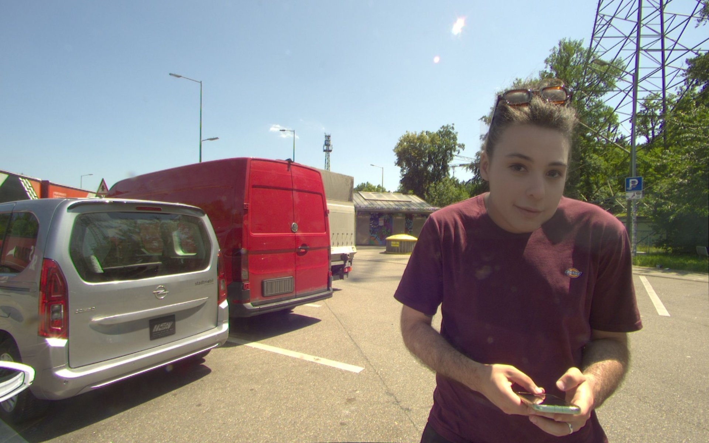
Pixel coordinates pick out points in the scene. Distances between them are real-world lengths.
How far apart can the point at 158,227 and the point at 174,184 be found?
2254mm

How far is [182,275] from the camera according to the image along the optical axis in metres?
3.50

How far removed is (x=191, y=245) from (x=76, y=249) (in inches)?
38.8

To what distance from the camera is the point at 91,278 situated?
2.81 meters

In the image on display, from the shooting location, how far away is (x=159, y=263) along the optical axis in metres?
3.29

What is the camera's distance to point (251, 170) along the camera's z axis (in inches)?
197

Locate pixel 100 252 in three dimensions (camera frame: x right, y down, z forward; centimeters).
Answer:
(-226, 21, 321)

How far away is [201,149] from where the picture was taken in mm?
27221

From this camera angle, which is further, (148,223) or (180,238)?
(180,238)

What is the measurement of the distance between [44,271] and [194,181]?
314cm

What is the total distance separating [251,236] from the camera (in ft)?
16.2

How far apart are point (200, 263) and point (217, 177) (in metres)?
1.90

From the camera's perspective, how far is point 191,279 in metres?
3.58

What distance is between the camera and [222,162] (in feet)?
17.4

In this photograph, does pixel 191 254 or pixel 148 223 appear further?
pixel 191 254

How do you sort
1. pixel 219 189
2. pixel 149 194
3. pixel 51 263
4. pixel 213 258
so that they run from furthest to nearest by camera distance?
pixel 149 194 > pixel 219 189 > pixel 213 258 > pixel 51 263

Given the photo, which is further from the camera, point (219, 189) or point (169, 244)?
point (219, 189)

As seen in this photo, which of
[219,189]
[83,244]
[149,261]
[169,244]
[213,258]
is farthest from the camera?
[219,189]

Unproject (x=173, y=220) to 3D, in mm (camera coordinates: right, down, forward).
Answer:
(-1791, -71, 3571)

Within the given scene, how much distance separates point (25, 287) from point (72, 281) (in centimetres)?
37

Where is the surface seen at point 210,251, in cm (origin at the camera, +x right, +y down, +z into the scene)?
(-151, 23, 378)

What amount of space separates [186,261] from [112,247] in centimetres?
71

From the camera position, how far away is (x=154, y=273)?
3.29 meters
